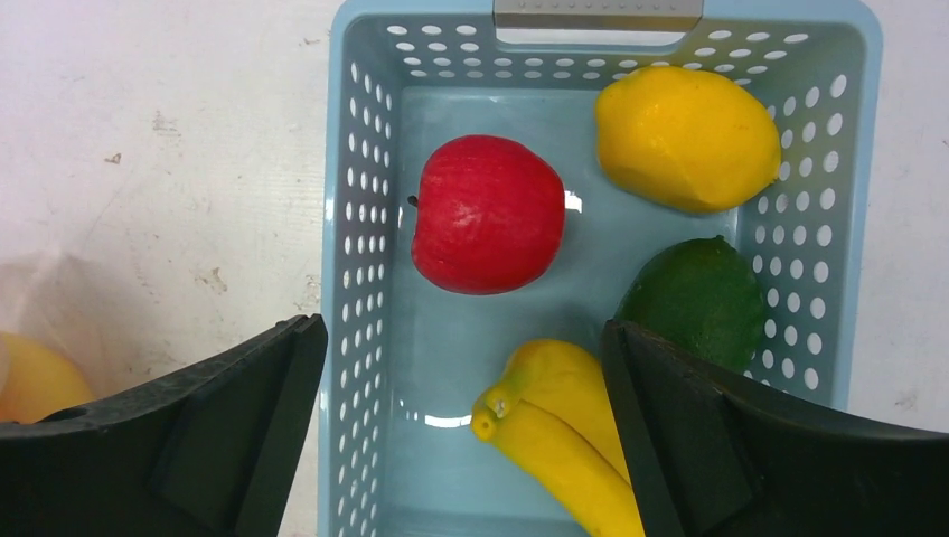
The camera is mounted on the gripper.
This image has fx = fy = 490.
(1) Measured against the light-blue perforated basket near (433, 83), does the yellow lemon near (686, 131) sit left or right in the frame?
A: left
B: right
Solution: B
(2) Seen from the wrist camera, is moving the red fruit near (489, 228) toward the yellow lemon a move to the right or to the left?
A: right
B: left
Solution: A
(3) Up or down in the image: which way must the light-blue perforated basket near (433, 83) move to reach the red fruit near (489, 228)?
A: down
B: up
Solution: A
